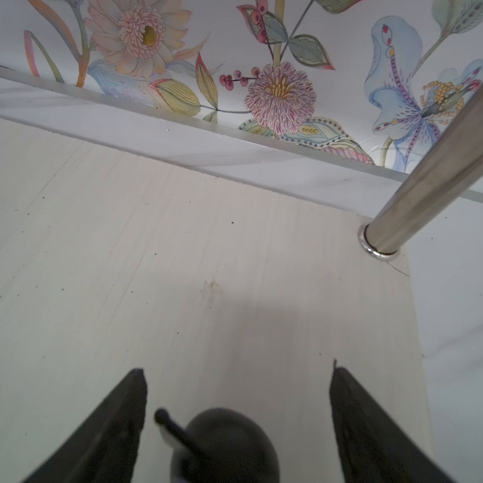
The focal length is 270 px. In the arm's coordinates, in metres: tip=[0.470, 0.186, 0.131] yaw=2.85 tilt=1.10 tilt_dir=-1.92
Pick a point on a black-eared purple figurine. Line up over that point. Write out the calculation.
Black-eared purple figurine: at (227, 443)
Spot straight below the gripper: (222, 399)
Gap right in the image ≈ -0.001 m
Gap up in the image ≈ -0.016 m
Image right, in the arm's axes = (cos(yaw), sin(yaw)) = (cos(2.85), sin(2.85)) = (-0.958, 0.287)
Image up, in the arm's axes = (-sin(yaw), cos(yaw)) = (-0.287, -0.958)
Move = gap right × image right + gap up × image up = -0.001 × (-0.958, 0.287) + (-0.016) × (-0.287, -0.958) = (0.006, 0.015) m
New position = tip + move = (0.470, 0.186) + (0.006, 0.015) = (0.476, 0.201) m
Length of the move = √(0.006² + 0.015²) = 0.016 m
Lined up before the move (within 0.02 m)? 0.016 < 0.02, so yes
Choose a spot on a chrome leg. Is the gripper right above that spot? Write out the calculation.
Chrome leg: at (446, 167)
Spot straight below the gripper: (222, 399)
Gap right in the image ≈ 0.111 m
Gap up in the image ≈ 0.092 m
Image right, in the arm's axes = (cos(yaw), sin(yaw)) = (cos(2.85), sin(2.85)) = (-0.958, 0.287)
Image up, in the arm's axes = (-sin(yaw), cos(yaw)) = (-0.287, -0.958)
Move = gap right × image right + gap up × image up = 0.111 × (-0.958, 0.287) + 0.092 × (-0.287, -0.958) = (-0.133, -0.056) m
New position = tip + move = (0.470, 0.186) + (-0.133, -0.056) = (0.337, 0.130) m
Length of the move = √((-0.133)² + (-0.056)²) = 0.144 m
Lined up (within 0.02 m)? 0.144 ≥ 0.02, so no
